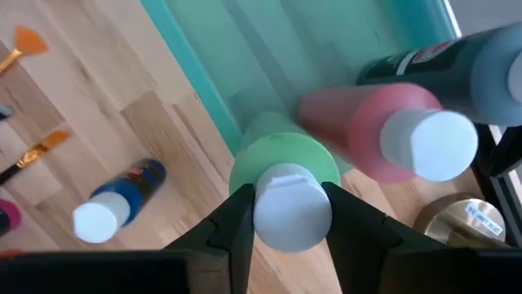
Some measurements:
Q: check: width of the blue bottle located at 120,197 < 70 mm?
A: yes
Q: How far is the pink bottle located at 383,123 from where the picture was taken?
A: 122 mm
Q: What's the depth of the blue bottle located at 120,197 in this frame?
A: 177 mm
